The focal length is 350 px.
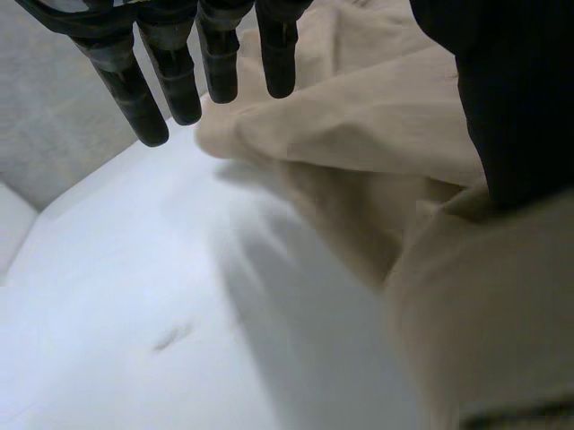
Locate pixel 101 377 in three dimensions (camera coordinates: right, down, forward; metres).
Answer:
(-0.113, 0.097, 0.212)

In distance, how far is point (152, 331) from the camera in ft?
0.72

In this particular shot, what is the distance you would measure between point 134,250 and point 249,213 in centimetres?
12.3

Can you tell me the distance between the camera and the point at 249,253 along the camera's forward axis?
0.23m

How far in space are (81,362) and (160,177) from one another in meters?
0.24

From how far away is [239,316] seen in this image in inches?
7.63

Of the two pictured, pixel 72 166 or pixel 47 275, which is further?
pixel 72 166

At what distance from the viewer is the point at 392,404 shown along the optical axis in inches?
5.22

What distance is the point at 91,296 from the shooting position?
291 millimetres

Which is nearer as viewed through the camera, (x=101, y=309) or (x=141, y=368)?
(x=141, y=368)

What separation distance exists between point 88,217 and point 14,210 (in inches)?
9.87

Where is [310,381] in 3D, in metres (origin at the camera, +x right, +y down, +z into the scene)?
(0.010, 0.070, 0.151)

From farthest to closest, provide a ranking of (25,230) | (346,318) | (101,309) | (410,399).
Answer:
(25,230) > (101,309) > (346,318) > (410,399)

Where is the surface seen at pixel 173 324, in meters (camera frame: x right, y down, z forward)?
(-0.070, 0.065, 0.214)

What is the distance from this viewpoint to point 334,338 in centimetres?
16.0

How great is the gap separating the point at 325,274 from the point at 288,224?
0.05 meters

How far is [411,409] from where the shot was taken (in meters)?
0.13

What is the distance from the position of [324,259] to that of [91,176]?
1.987 feet

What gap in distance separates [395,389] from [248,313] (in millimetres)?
86

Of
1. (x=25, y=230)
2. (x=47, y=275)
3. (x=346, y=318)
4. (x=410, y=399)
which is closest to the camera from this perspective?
(x=410, y=399)

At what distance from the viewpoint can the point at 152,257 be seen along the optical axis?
286 mm

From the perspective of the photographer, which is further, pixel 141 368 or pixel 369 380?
pixel 141 368

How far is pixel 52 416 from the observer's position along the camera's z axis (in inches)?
8.26
